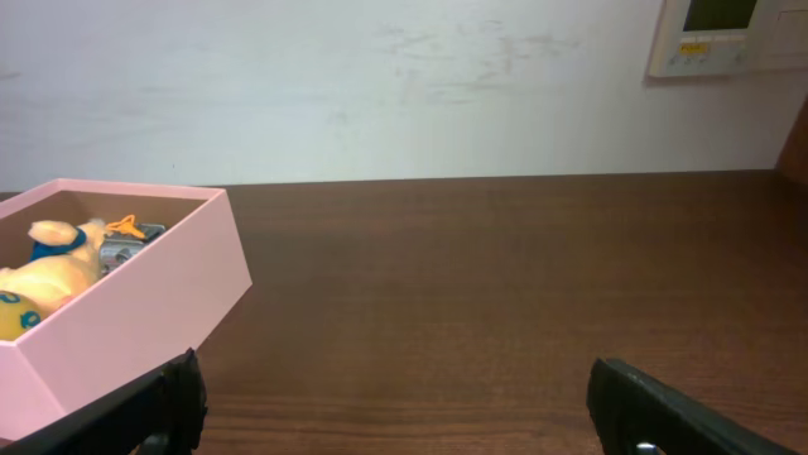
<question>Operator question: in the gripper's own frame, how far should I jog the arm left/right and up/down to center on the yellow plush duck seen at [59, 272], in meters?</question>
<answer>Left by 0.279 m; down by 0.100 m</answer>
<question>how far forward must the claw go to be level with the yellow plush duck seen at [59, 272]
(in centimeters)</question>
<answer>21.1 cm</answer>
